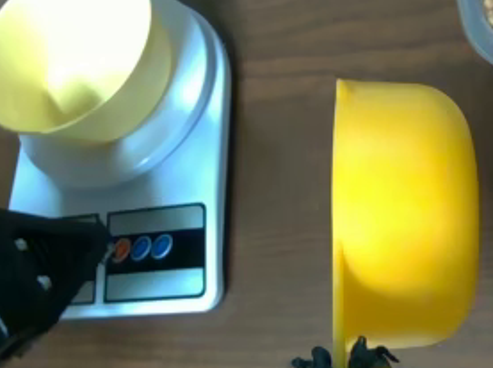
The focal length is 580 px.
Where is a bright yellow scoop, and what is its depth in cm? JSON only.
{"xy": [406, 182], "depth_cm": 10.1}
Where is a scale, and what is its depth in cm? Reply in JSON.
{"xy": [141, 184], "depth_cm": 35.4}
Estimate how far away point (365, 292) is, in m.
0.100
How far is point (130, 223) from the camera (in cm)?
34.9
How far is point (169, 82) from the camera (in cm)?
35.6
